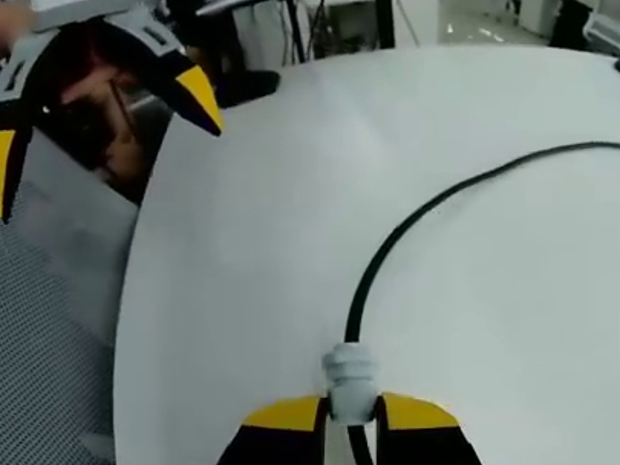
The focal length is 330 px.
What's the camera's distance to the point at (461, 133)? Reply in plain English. The depth at the point at (461, 133) is 0.296 m.
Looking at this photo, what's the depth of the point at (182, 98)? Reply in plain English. Measured from the camera, the point at (182, 98) is 0.179 m away.
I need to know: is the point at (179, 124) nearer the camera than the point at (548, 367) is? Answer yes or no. No.
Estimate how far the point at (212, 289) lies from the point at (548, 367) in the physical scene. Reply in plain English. A string stretched from the point at (548, 367) to the point at (212, 289) would measure 0.235 m.
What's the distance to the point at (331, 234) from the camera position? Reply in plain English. In this image, the depth of the point at (331, 234) is roughly 0.241 m.
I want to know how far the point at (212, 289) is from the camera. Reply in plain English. The point at (212, 289) sits 0.229 m from the camera.
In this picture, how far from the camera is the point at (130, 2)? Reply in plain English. Along the camera's viewing axis, the point at (130, 2) is 0.160 m out.
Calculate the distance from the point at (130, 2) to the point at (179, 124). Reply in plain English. Straight-line distance, the point at (130, 2) to the point at (179, 124): 0.267 m.
